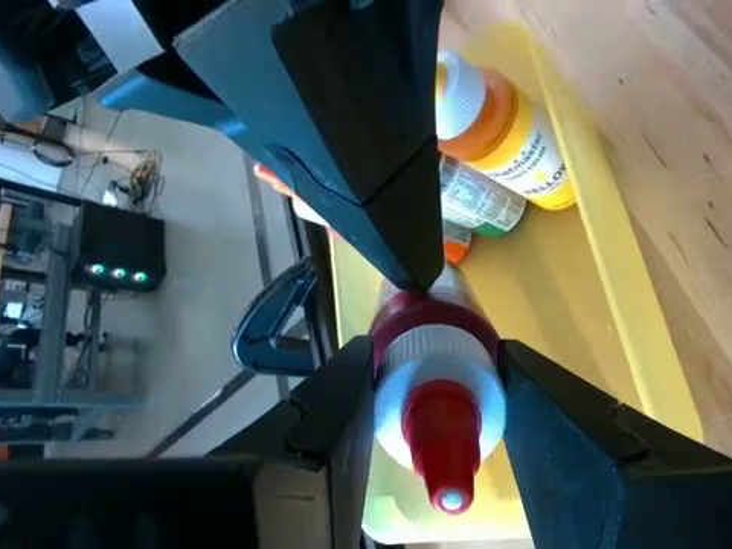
Q: Which one is less deep in the scene, pixel (x=677, y=307) or the small red food coloring bottle at (x=435, y=400)?
A: The small red food coloring bottle at (x=435, y=400)
Q: depth from camera for the orange-capped bottle at (x=502, y=130)
[mm]
A: 177mm
Q: How far back from the lens is pixel (x=160, y=206), in mm?
A: 3568mm
Q: Between pixel (x=575, y=73) and pixel (x=157, y=420), what's closest to the camera?
A: Pixel (x=575, y=73)
Q: Need the farther of pixel (x=731, y=330) and pixel (x=430, y=31) from the camera.
A: Pixel (x=731, y=330)
